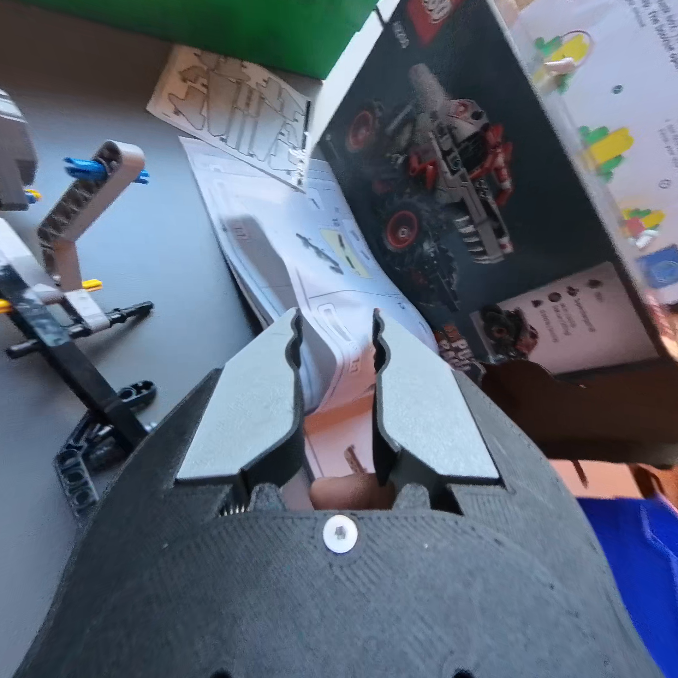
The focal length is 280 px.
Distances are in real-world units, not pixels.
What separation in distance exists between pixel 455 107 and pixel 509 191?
6.2cm

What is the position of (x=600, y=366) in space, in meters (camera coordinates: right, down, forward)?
(0.148, 0.016, 0.161)

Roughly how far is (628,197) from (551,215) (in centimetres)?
15.8

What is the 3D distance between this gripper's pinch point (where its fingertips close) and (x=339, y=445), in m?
0.085

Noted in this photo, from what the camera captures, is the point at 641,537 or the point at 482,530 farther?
the point at 641,537

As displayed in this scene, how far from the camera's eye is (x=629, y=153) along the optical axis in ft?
0.769

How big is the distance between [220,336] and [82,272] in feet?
0.224

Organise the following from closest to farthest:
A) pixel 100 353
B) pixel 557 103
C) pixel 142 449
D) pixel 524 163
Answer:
pixel 142 449 < pixel 100 353 < pixel 524 163 < pixel 557 103

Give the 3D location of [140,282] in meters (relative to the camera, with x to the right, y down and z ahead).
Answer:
(-0.104, -0.030, 0.148)

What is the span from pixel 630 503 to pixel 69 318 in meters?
0.354

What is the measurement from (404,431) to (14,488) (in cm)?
14.4

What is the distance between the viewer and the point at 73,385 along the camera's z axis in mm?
109

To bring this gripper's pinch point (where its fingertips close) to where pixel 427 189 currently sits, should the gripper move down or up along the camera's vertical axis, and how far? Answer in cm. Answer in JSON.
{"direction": "up", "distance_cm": 9.1}

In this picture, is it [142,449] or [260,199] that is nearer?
[142,449]

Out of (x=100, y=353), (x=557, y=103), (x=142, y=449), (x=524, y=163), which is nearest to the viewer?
(x=142, y=449)

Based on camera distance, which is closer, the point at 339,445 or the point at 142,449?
the point at 142,449

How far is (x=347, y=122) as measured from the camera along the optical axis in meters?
0.231

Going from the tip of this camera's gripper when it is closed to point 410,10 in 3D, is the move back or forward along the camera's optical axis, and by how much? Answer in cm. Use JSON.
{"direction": "forward", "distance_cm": 2.2}

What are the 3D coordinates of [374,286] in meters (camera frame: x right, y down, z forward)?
(0.028, -0.042, 0.226)

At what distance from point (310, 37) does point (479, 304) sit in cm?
26.6

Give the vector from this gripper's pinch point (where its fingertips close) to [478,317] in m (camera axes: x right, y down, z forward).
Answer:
(0.099, -0.001, 0.049)

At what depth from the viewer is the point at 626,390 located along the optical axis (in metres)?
0.184

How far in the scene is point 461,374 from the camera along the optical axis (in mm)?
93

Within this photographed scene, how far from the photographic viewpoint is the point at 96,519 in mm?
55

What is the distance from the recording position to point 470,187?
18.1 centimetres

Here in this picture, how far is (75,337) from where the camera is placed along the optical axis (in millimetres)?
114

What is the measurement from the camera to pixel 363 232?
0.838 feet
